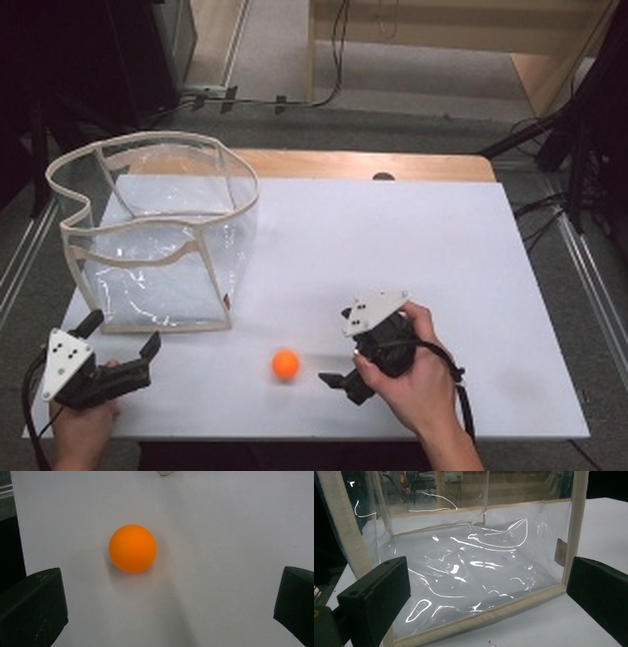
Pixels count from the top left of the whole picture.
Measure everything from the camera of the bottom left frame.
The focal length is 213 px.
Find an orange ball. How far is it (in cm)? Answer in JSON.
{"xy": [132, 548], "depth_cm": 16.7}
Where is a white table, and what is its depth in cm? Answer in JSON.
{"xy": [242, 534], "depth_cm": 21.1}
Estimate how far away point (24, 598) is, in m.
0.063
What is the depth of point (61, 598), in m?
0.083
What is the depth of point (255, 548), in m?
0.204
